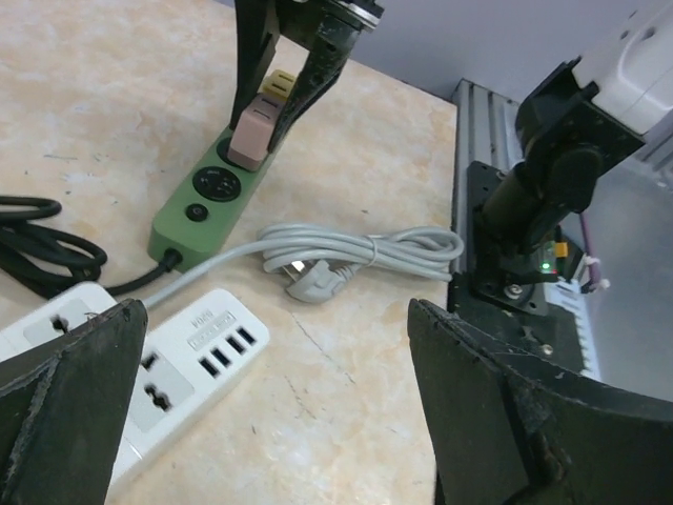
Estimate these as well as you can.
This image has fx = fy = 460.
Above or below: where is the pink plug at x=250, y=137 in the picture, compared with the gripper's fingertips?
Above
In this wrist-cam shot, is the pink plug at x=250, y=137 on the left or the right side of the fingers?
Left
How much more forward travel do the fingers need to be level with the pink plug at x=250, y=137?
19.9cm
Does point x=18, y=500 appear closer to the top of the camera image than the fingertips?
No
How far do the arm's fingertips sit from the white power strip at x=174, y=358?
11.5cm
